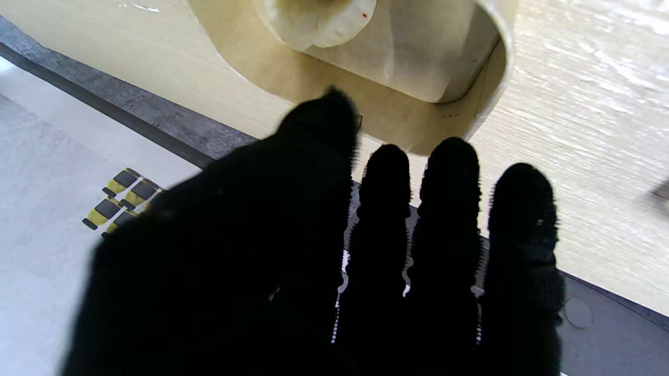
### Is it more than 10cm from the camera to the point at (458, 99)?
yes

